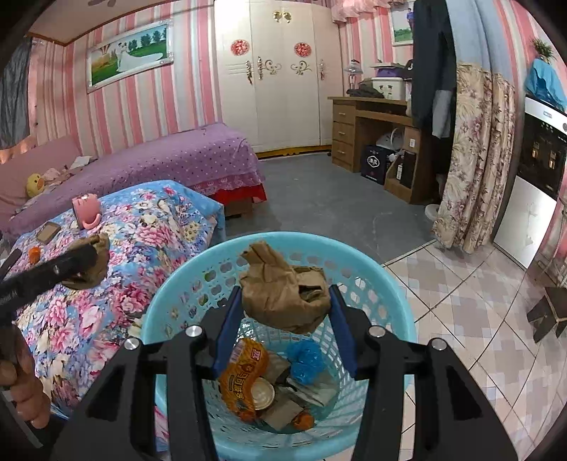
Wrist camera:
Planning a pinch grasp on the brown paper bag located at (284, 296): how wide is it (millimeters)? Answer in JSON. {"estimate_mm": 32}
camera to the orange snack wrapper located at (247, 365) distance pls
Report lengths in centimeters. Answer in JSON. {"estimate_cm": 29.2}
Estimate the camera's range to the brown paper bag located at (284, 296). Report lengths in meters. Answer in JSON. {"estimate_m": 0.098}
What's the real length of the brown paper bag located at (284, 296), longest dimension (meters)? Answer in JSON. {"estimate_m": 0.045}
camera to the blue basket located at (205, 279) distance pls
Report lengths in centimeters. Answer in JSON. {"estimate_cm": 25.0}
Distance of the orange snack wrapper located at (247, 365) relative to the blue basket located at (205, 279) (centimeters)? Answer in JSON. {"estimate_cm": 16.0}
